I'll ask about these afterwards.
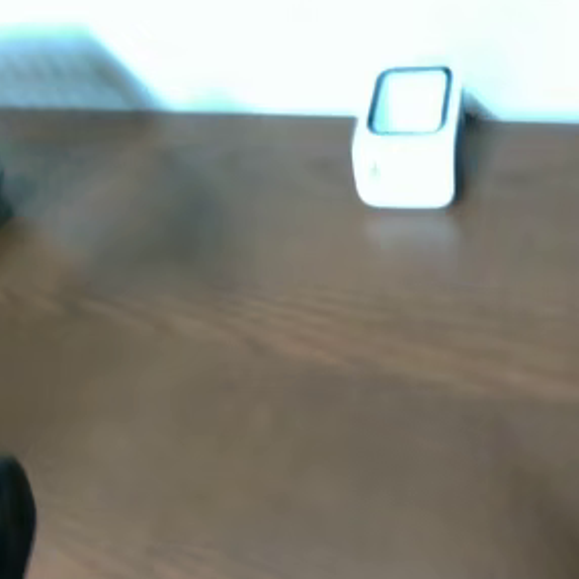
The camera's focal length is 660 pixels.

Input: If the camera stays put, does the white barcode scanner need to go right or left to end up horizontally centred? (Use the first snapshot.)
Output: left
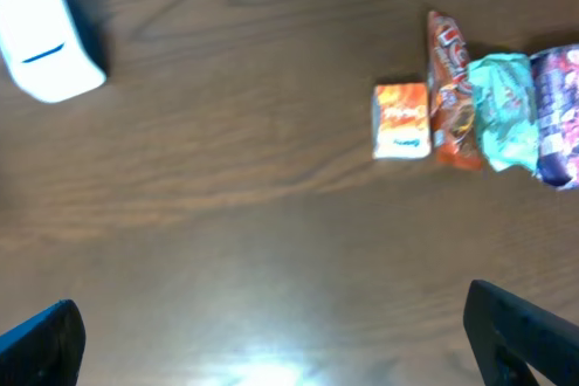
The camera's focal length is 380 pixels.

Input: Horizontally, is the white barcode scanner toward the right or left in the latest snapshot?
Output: left
